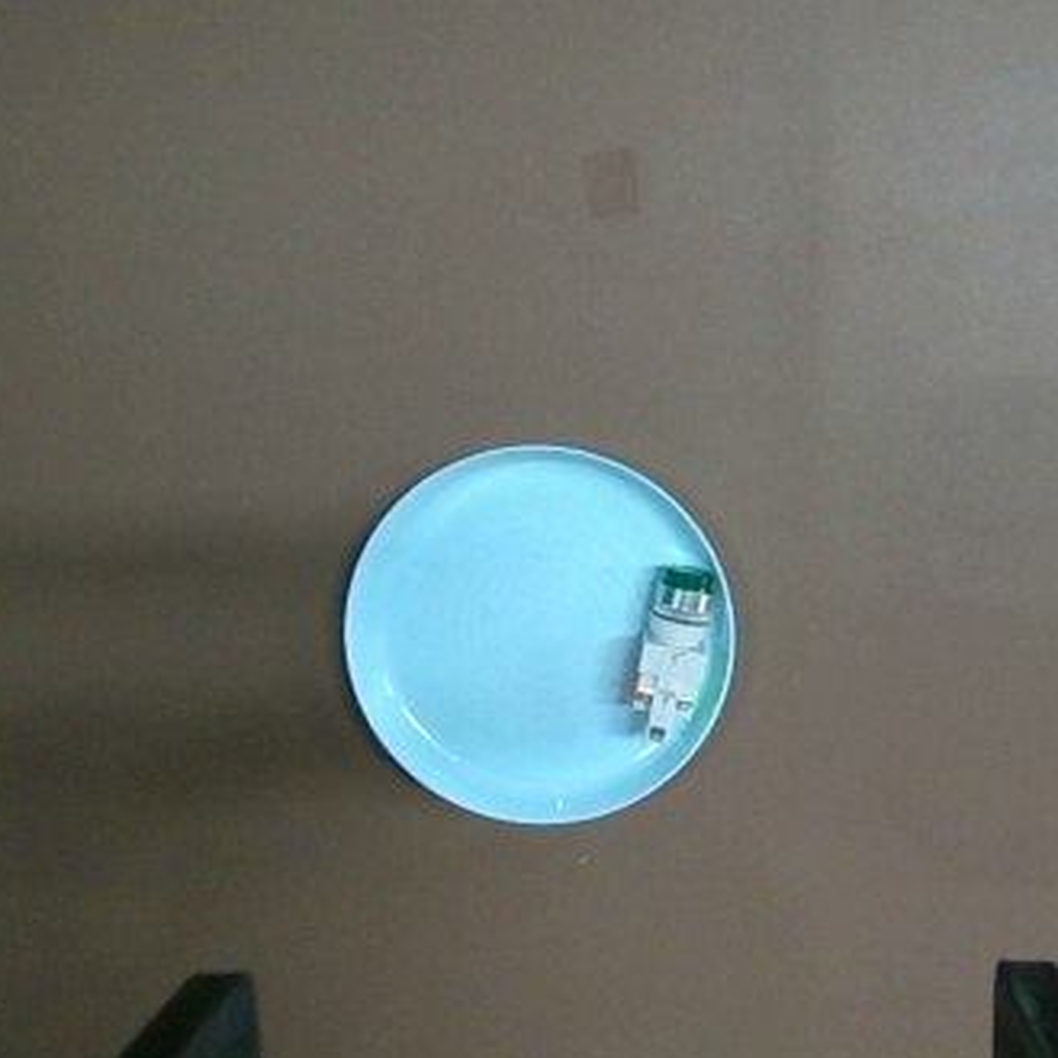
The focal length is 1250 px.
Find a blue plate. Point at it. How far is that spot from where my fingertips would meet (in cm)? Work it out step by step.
Where the fingertips would meet: at (634, 996), depth: about 16.4 cm
Blue plate: at (496, 606), depth: about 60.1 cm
Ahead = object depth - fingertip depth = 60.1 - 16.4 = 43.7 cm
Right of the fingertips: about -9.4 cm
Down from the fingertips: about -2.4 cm
Distance = sqrt(ahead^2 + right^2 + down^2) = sqrt(43.7^2 + (-9.4)^2 + (-2.4)^2) = 44.8 cm
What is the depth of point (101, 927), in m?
0.62
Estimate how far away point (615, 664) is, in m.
0.61
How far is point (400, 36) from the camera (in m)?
0.56
